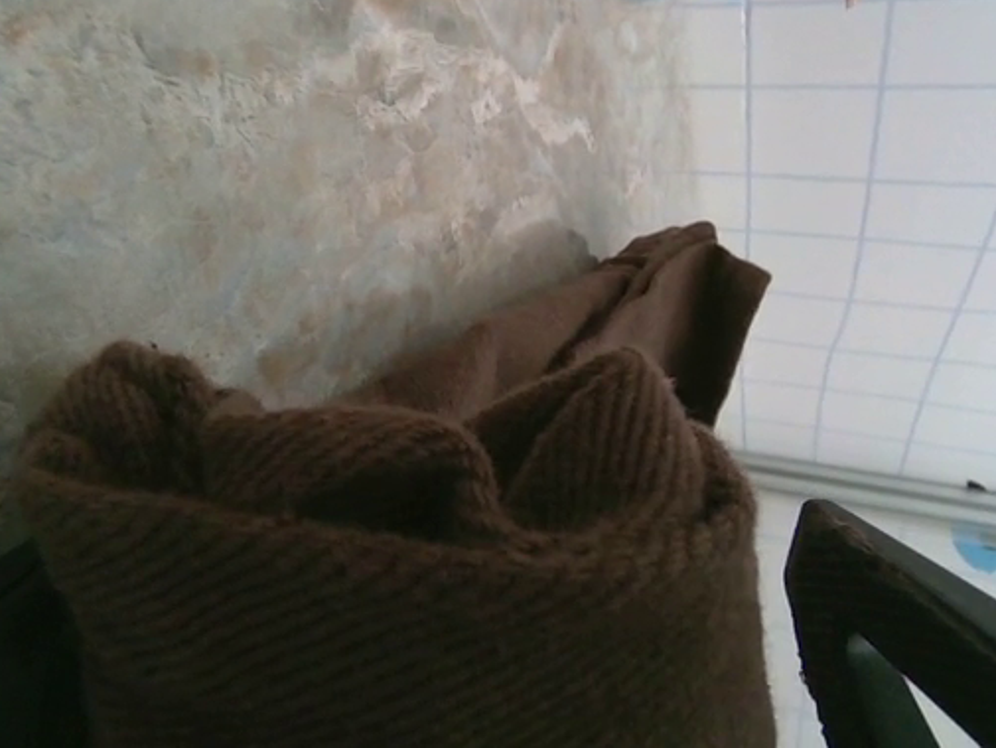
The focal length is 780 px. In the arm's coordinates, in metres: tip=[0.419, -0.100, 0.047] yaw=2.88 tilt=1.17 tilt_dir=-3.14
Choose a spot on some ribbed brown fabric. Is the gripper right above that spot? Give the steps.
Ribbed brown fabric: pixel (375, 595)
Spot straight below the gripper: (191, 485)
Error right in the picture ≈ -0.034 m, after correcting for the viewing angle (in raw pixels, the point is right of the landing spot)
Error up in the picture ≈ 0.017 m, after correcting for the viewing angle (in raw pixels, the point is below the landing spot)
Picture right, in the arm's axes = (cos(yaw), sin(yaw)) = (cos(2.88), sin(2.88)) = (-0.966, 0.259)
Picture up, in the arm's axes = (-sin(yaw), cos(yaw)) = (-0.259, -0.966)
Move = error right · picture right + error up · picture up = -0.034 · (-0.966, 0.259) + 0.017 · (-0.259, -0.966) = (0.028, -0.025) m
Target = tip + move = (0.419, -0.100) + (0.028, -0.025) = (0.447, -0.125) m
Distance to move = √(0.028² + (-0.025)²) = 0.038 m
Lined up (within 0.02 m)? 0.038 ≥ 0.02, so no
